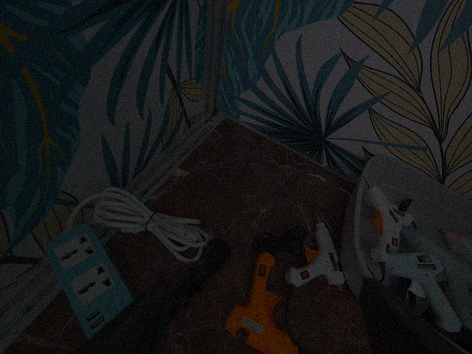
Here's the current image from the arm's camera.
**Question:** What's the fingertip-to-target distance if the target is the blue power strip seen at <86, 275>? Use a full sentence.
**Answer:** Right now, the blue power strip seen at <86, 275> is 10.9 inches from the gripper tips.

